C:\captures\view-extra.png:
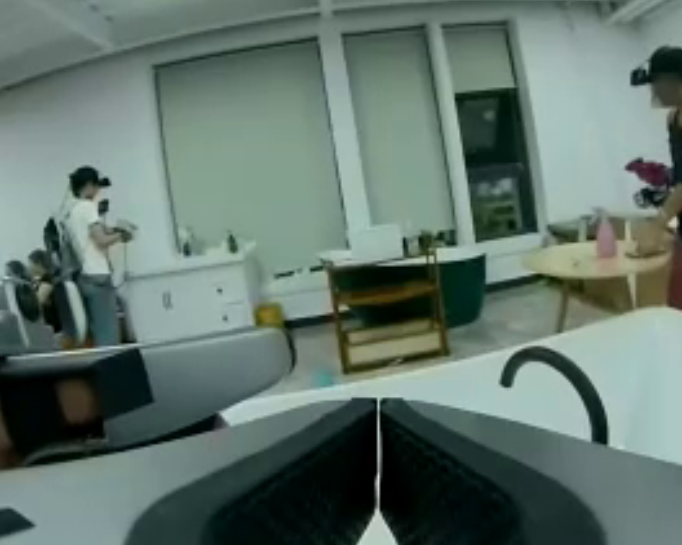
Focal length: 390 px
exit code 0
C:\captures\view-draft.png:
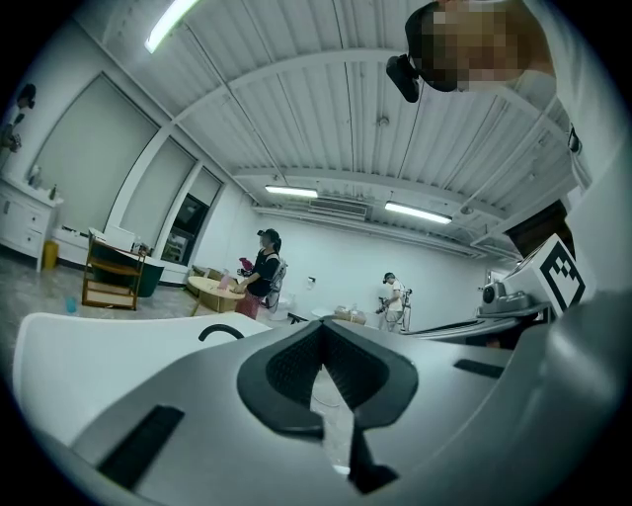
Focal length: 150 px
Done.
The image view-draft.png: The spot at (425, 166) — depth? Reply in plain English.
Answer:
Depth: 5.4 feet.
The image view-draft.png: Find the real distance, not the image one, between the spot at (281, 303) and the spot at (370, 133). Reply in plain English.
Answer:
Around 10.6 feet, point to point.
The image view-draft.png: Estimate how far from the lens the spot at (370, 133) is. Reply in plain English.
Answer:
About 4.9 feet from the camera.
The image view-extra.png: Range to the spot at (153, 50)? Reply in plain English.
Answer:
Depth: 9.8 feet.
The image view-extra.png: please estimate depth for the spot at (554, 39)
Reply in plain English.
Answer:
The camera is 9.7 feet from the spot at (554, 39).
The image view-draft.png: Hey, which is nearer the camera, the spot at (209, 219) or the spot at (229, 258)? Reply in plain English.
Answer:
The spot at (209, 219).
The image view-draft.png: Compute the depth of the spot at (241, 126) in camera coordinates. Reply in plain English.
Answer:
About 5.8 feet.
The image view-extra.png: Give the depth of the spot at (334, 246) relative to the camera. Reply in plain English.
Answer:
Maybe 11.2 feet.
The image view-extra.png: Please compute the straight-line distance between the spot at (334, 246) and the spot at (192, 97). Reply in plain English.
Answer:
Around 6.0 feet, point to point.
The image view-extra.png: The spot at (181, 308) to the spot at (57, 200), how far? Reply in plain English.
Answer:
Best guess: 5.5 feet.
